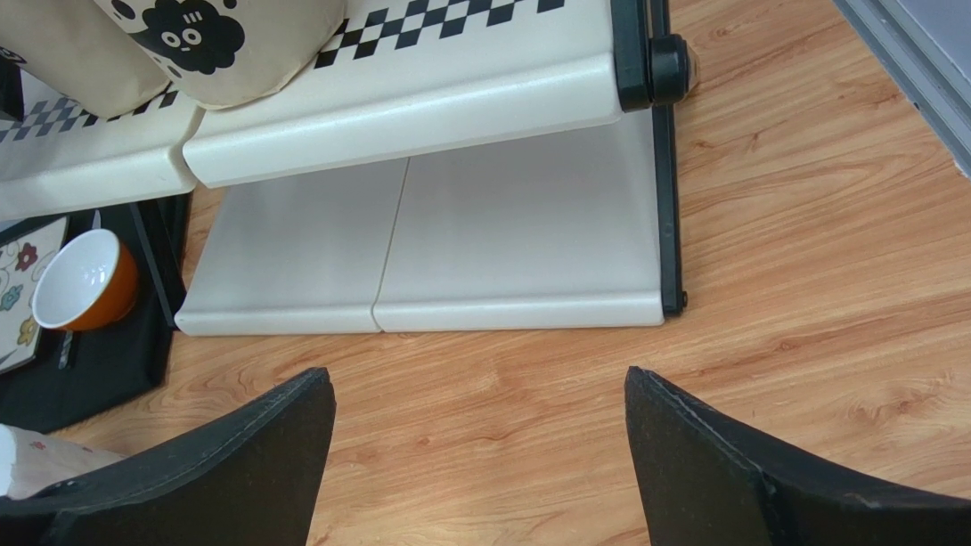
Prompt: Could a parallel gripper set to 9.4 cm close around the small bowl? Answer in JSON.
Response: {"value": false}

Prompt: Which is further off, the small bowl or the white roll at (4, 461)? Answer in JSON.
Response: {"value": "small bowl"}

